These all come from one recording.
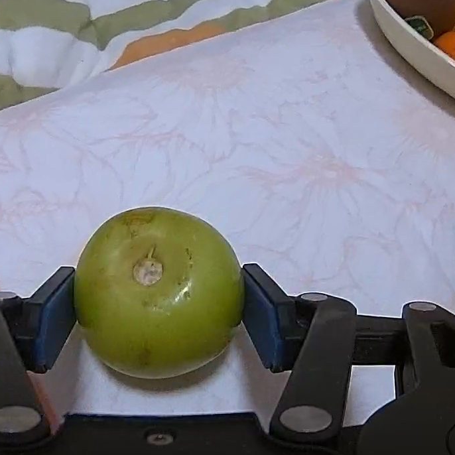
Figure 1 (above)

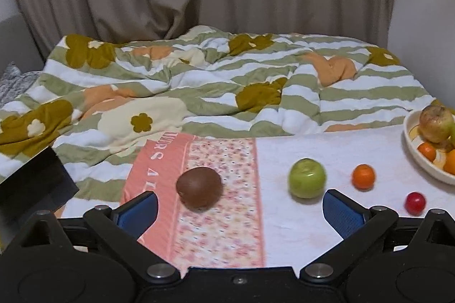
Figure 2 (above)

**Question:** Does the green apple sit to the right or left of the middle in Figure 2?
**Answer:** right

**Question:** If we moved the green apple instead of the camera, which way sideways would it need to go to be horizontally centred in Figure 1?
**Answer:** right

